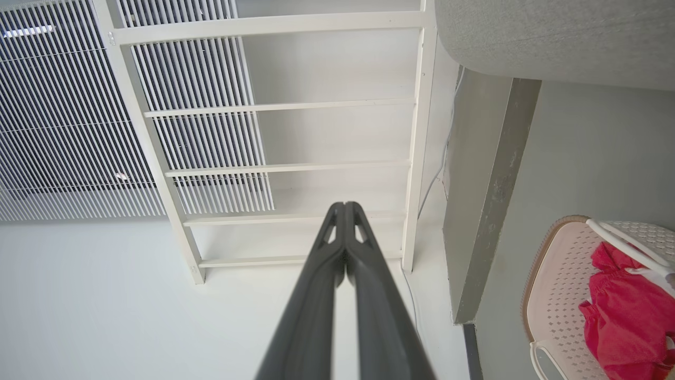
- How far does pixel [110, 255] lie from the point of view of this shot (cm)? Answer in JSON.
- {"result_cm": 101.3}
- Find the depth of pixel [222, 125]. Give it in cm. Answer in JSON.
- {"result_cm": 78.1}
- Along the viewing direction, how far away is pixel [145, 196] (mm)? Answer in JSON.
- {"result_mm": 979}
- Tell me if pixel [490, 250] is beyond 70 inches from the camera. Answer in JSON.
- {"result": false}
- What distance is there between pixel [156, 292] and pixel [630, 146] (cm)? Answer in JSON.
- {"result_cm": 136.5}
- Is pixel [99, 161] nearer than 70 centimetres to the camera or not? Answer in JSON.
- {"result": false}
